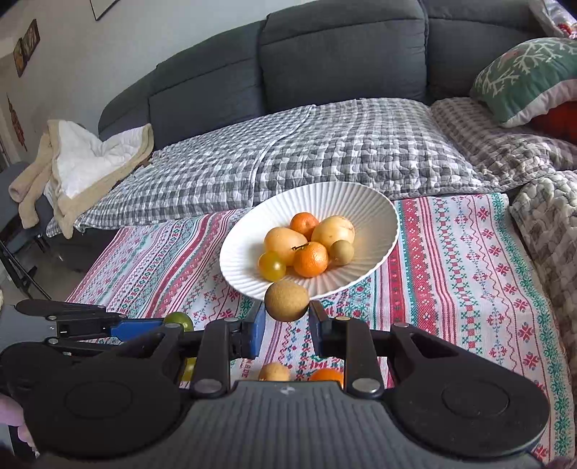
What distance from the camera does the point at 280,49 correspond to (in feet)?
2.396

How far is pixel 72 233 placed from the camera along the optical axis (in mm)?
773

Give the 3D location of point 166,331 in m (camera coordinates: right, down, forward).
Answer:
(-0.042, 0.030, 0.084)

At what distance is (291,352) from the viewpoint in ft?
0.758

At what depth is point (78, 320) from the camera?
0.148m

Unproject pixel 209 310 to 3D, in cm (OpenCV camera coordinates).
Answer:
(-8.9, 7.6, 29.7)

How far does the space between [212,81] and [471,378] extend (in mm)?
1104

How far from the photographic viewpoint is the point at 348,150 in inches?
15.67

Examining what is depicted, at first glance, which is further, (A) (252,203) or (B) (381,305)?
(A) (252,203)

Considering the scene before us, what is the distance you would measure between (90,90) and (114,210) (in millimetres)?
1333

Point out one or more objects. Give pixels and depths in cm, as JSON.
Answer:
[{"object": "small brown fruit", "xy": [274, 372], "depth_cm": 19.7}]

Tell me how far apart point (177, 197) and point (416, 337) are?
20.19 inches

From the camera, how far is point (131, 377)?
0.173 ft

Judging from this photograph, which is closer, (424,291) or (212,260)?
(424,291)

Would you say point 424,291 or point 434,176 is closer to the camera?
point 424,291

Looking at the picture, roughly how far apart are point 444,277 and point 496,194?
14.1 cm

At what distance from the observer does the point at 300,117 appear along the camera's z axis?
67.9 cm

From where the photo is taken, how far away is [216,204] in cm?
46.3
